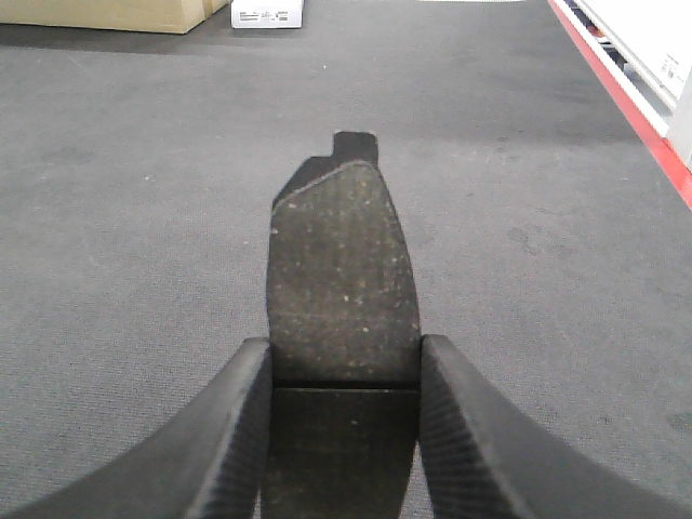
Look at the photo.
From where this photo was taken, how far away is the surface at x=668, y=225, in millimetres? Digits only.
550
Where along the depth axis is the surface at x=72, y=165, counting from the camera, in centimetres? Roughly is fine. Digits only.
65
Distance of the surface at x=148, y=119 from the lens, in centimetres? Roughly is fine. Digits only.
75
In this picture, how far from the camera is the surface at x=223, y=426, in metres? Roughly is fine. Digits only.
0.08
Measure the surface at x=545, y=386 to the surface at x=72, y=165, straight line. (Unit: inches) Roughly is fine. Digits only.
23
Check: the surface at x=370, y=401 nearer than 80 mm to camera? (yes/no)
no
